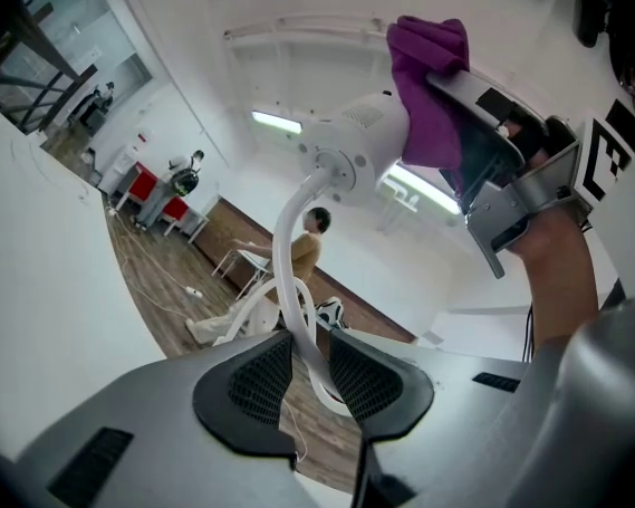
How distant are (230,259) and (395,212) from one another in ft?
11.601

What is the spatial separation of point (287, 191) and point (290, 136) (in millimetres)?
1352

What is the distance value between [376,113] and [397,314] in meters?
3.689

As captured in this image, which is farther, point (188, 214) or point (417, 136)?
point (188, 214)

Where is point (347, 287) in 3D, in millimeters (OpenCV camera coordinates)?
(606, 674, 3332)

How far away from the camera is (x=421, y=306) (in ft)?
10.281

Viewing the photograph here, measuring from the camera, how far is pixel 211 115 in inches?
101.44

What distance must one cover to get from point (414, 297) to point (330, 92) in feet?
13.297

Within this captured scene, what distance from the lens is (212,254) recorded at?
144.86 inches

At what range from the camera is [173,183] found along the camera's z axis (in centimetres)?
204.8

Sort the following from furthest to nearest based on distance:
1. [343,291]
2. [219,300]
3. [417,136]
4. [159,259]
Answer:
[343,291] → [219,300] → [159,259] → [417,136]

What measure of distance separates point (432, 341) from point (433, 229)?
2.282 m

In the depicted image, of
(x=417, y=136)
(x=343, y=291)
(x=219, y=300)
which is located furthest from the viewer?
(x=343, y=291)

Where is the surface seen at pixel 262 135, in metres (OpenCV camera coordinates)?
(-1.385, -3.040, 3.636)

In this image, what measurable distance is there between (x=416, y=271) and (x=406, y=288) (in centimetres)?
41.5

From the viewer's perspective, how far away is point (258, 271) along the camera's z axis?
3304mm

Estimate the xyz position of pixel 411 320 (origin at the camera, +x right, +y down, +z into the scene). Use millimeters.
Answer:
(1918, 1378, 3108)

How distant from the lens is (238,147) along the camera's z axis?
3687 mm

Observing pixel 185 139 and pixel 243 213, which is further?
pixel 243 213

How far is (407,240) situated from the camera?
336.8cm

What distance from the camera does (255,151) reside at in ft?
13.745

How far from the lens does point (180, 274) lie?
2087 millimetres

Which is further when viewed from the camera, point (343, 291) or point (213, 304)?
point (343, 291)
